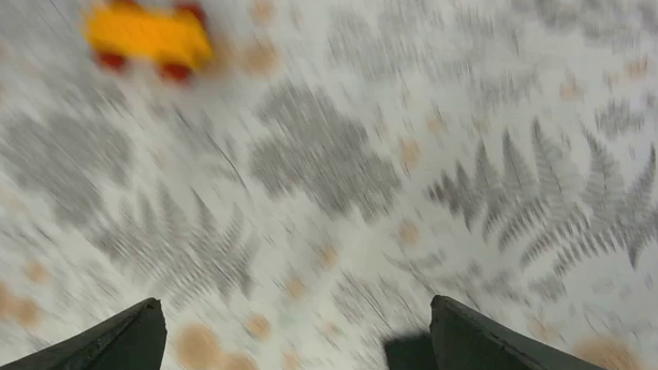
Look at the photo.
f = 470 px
**What's the horizontal offset of the orange toy car near <135, 30> from the tool tip in this view?**
The arm's lateral step to align the jaws with the orange toy car near <135, 30> is 129 mm to the left.

**Moving forward 600 mm along where it's aimed, does the hand stay short of the orange toy car near <135, 30>?**
No.

